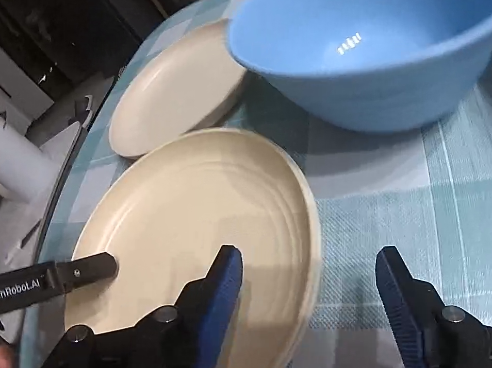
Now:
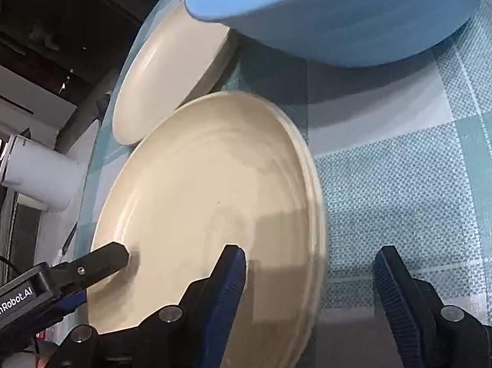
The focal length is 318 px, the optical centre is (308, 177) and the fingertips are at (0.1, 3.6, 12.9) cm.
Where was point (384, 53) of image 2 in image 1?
[382, 125]
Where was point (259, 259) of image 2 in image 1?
[250, 281]
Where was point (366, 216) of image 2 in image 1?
[348, 254]
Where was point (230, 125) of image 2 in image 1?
[234, 160]
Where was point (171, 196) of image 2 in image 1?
[165, 212]
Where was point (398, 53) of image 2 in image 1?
[393, 126]
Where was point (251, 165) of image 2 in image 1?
[250, 199]
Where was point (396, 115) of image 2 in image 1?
[383, 176]
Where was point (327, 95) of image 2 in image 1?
[325, 149]
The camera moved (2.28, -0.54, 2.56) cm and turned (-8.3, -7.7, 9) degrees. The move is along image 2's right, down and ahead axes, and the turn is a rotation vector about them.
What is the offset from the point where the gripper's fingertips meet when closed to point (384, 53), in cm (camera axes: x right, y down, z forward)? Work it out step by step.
Same point in image 1: (382, 125)
Lens distortion: too large to triangulate
Depth by eye ≈ 12.2 cm
Right of the camera ≈ 3.2 cm
Down from the camera ≈ -5.1 cm
From the fingertips = (right, down, depth) - fingertips = (3.2, -5.1, 12.2) - (0.1, 3.6, 12.9) = (3.1, -8.7, -0.7) cm
Between the fingers? no
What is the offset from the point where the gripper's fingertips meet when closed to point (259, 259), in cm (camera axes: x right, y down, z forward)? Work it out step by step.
Same point in image 1: (250, 281)
Lens distortion: small
Without the rotation = (250, 281) rotated by (8.3, 7.7, -9) degrees = (307, 235)
Disparity in x = 307 - 259 = 48 px
Pixels from centre = 307 - 308 = -1 px
Depth = (focal length · move right - pixels from centre · move ahead) / disparity = (318 · 2.28 - (-1) · 2.56) / 48 = (725.04 - (-2.56)) / 48 = 727.6 / 48 = 15.2 cm
Right of the camera = (x - centre x) · depth / focal length = (259 - 308) · 15.2 / 318 = -2.3 cm
Down from the camera = (y - centre y) · depth / focal length = (259 - 177) · 15.2 / 318 = 3.9 cm
From the fingertips = (right, down, depth) - fingertips = (-2.3, 3.9, 15.2) - (0.1, 3.6, 12.9) = (-2.4, 0.3, 2.3) cm
Between the fingers? no
